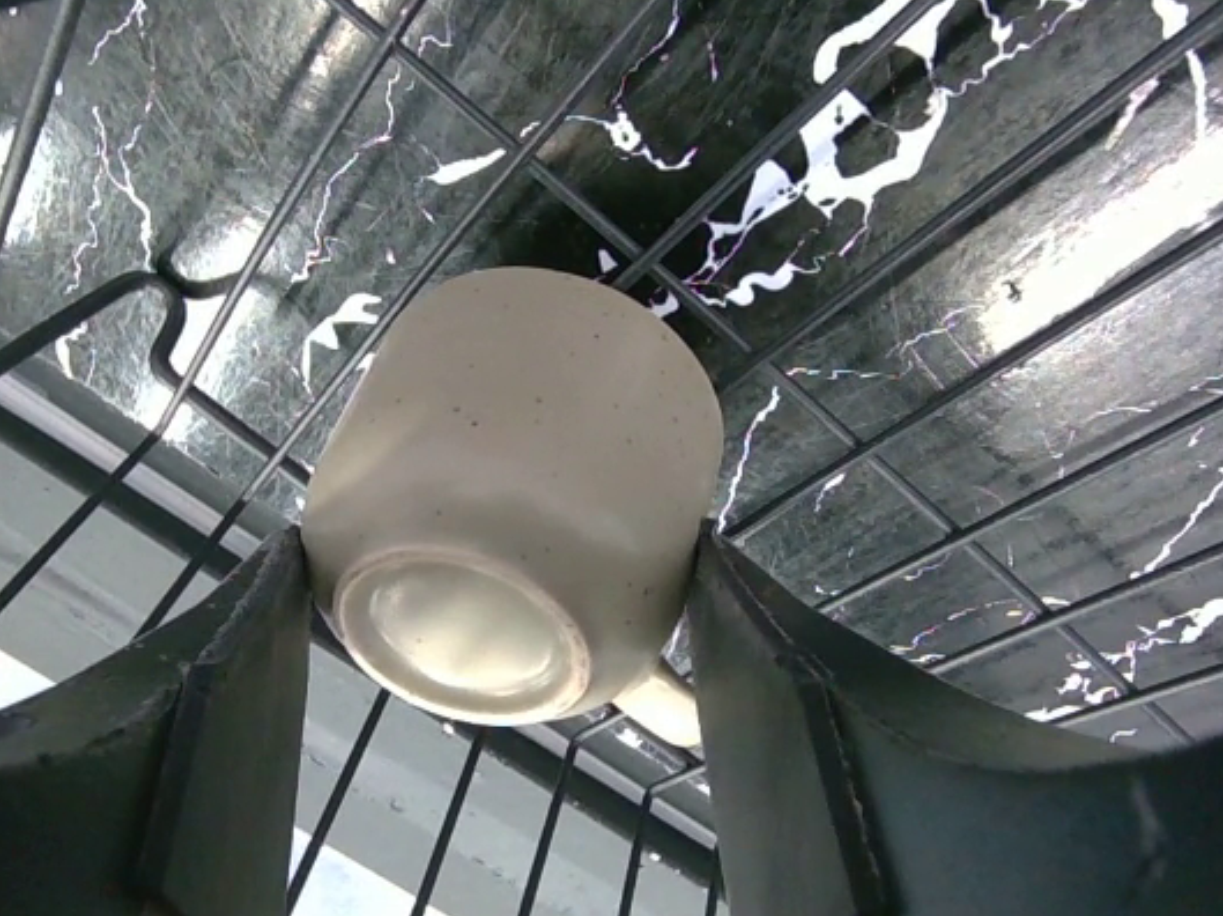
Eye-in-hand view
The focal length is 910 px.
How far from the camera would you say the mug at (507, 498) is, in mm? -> Approximately 120 mm.
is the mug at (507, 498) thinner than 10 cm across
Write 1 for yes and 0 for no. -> 1
